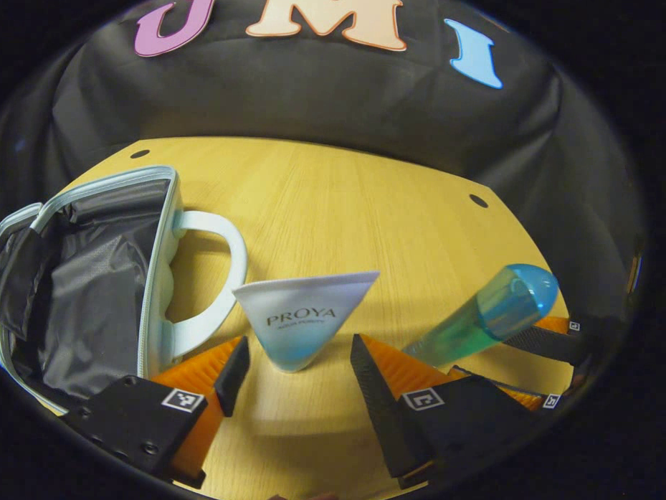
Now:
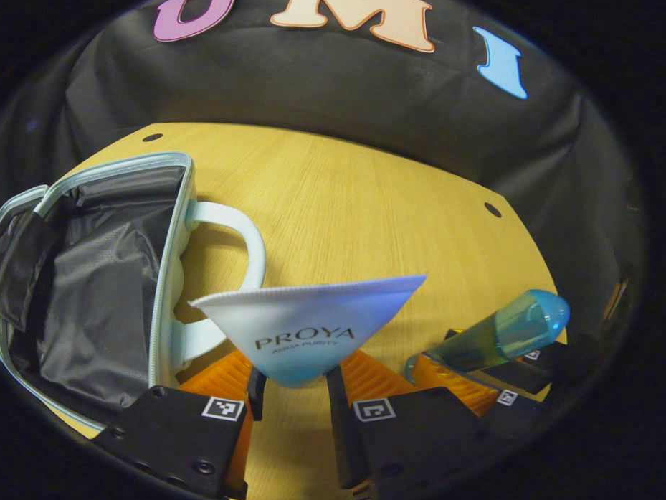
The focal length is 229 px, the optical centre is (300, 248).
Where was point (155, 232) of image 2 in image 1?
[145, 243]
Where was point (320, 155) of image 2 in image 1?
[302, 161]
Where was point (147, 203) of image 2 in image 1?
[137, 216]
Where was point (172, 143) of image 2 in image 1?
[158, 158]
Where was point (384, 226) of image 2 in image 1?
[367, 224]
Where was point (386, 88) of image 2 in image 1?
[361, 91]
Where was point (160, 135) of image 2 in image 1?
[147, 151]
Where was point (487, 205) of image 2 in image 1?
[472, 197]
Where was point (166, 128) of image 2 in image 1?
[152, 143]
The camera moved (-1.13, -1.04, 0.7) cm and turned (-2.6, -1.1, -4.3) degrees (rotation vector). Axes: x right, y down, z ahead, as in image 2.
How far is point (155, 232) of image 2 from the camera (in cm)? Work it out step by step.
Same point in image 1: (145, 243)
Lens distortion: too large to triangulate
Depth ≈ 20.3 cm
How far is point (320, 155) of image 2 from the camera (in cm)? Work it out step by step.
Same point in image 1: (302, 161)
Lens distortion: too large to triangulate
Depth ≈ 40.2 cm
